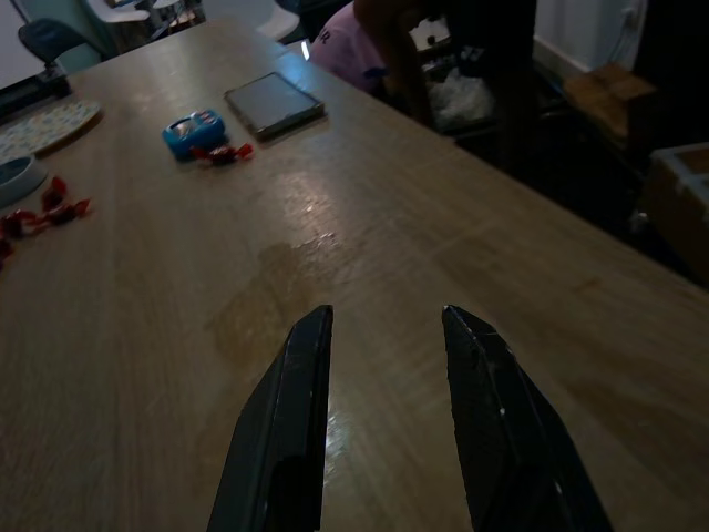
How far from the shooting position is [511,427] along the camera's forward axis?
0.236 feet

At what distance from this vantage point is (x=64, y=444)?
221mm

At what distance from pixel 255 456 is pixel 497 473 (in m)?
0.038

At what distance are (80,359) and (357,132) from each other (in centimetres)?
26.8

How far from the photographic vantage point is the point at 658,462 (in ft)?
0.489

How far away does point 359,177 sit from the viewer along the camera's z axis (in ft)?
1.095

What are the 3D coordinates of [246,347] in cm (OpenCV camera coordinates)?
(-5.9, 4.2, 23.7)

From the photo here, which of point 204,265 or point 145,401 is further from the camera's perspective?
point 204,265

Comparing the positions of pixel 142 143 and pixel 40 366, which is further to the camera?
pixel 142 143

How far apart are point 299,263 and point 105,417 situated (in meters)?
0.131

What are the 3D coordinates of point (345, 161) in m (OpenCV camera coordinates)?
(-0.011, -0.083, 0.357)

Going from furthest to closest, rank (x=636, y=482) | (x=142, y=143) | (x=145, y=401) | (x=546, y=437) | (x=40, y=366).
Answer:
1. (x=142, y=143)
2. (x=40, y=366)
3. (x=145, y=401)
4. (x=636, y=482)
5. (x=546, y=437)

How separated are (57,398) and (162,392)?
0.069 meters

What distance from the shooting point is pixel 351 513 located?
0.531 feet

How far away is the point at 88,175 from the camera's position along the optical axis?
18.99 inches

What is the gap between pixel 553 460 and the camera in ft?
0.220

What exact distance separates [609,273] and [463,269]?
0.067 meters

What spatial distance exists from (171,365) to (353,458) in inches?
4.75

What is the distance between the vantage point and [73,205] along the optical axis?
0.415m

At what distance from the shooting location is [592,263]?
0.713 ft

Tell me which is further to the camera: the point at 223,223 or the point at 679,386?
the point at 223,223

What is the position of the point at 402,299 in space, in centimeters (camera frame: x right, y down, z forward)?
(2.2, 1.7, 23.3)

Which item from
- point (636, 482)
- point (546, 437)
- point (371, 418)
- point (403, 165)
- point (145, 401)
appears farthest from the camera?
point (403, 165)
